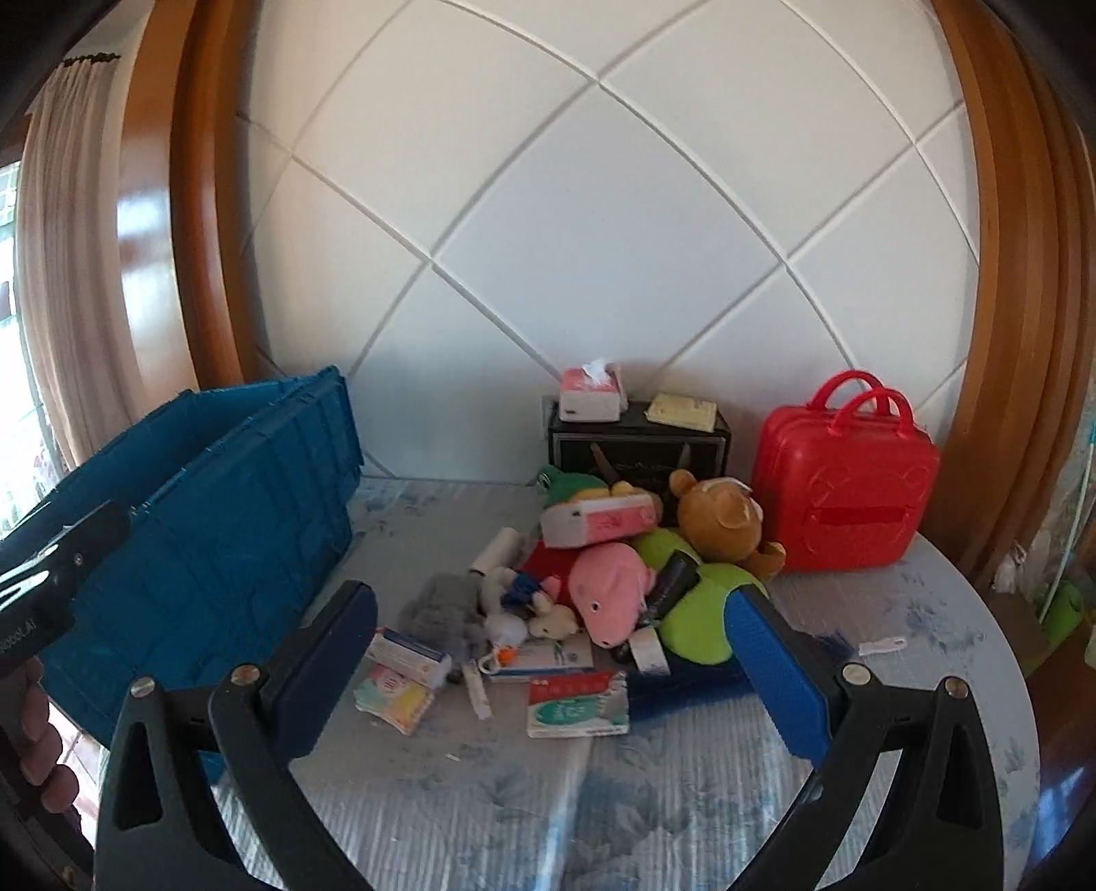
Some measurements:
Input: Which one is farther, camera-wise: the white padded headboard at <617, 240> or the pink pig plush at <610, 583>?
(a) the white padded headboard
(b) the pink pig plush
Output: a
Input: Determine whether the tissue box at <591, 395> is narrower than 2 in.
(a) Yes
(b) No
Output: b
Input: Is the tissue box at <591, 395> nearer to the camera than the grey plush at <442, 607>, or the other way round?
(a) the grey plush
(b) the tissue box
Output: a
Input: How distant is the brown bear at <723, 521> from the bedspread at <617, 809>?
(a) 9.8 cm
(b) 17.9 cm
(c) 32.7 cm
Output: c
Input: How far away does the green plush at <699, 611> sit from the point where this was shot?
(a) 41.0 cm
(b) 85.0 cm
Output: a
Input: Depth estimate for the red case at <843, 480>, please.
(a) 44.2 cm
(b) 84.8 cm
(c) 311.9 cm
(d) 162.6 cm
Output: a
